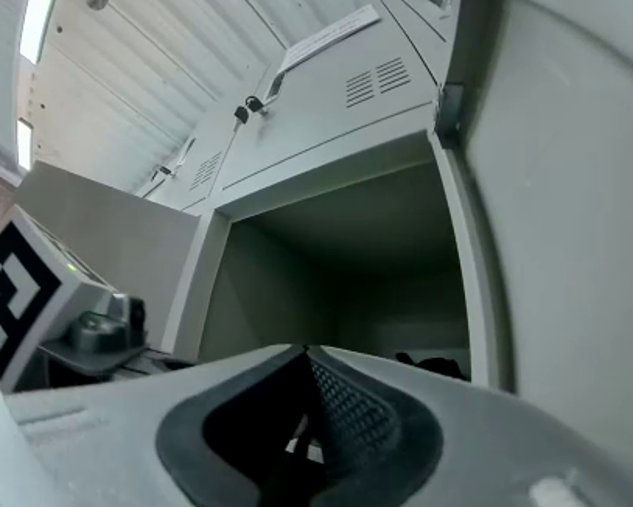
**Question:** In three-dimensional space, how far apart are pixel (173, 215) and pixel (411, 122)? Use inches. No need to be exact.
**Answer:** Straight line: 11 in.

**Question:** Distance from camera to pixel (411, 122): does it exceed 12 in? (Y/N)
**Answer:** N

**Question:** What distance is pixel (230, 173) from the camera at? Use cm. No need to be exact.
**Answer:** Its depth is about 29 cm.

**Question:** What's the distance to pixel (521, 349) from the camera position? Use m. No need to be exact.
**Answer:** Around 0.08 m.

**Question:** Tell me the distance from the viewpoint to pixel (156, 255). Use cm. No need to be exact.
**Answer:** Looks like 24 cm.

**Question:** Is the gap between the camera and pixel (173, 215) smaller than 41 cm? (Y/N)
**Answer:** Y

